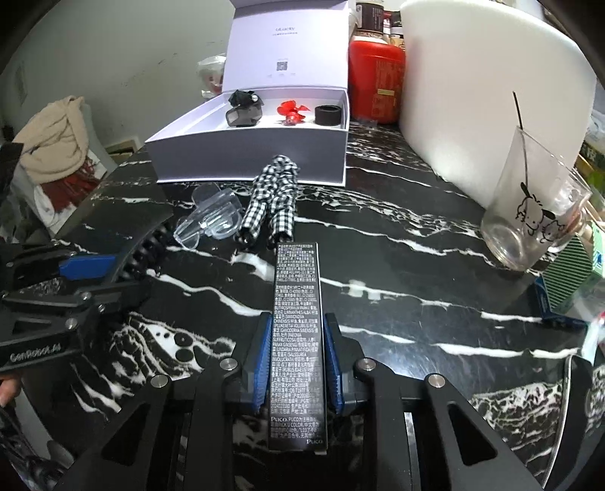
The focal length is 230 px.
1. How far apart, point to point, are the point at (239,269) and the point at (357,377), in centimetres? Reply in plain English.
That's roughly 11.0 cm.
2. The point at (239,269) and the point at (393,210): which one is nearer to the camera? Reply in plain English.
The point at (239,269) sits closer.
3. Less than 8 cm between the lens and the point at (456,281)? Answer yes or no.
No
4. What's the distance from my viewpoint to the point at (275,156), in centimetres? Reply in plain English.
I'd say 20.2 cm.
5. Range to the point at (313,198), in centimetres? Reply in plain English.
About 20.5 cm from the camera.
6. In this image, which is closer: the point at (357,377) or the point at (210,82)? Reply in plain English.
The point at (357,377).
